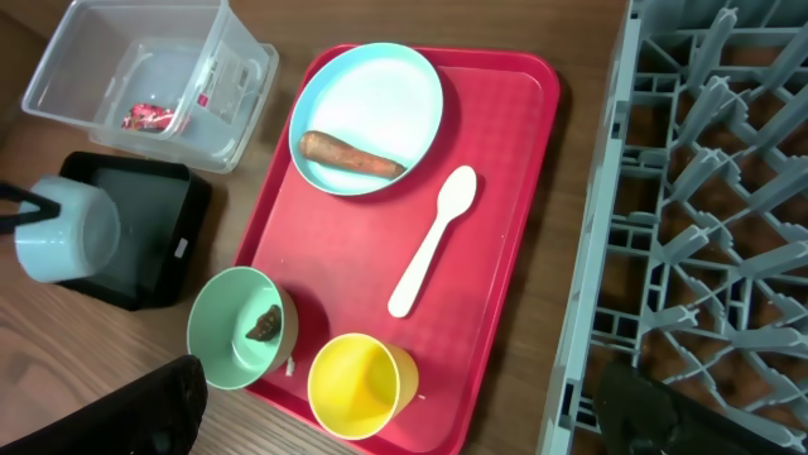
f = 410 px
the light blue plate depth value: 47.2 cm
the light blue plate real width: 18.4 cm
